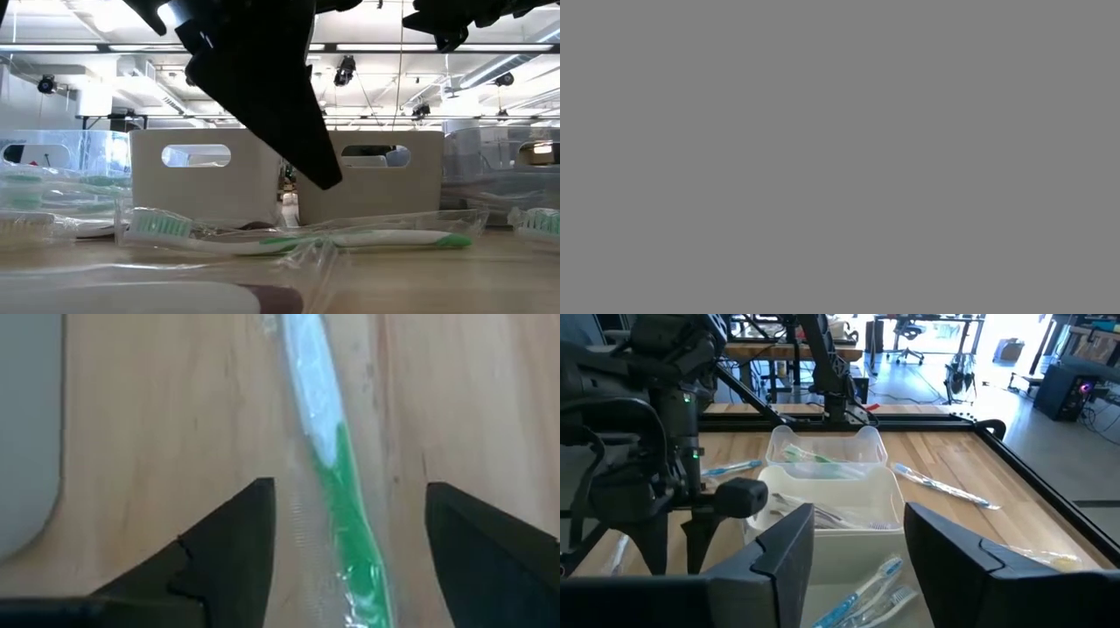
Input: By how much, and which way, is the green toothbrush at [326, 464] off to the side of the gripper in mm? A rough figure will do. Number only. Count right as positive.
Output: -5
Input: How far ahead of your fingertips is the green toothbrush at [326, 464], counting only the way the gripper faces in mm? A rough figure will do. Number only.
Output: 33
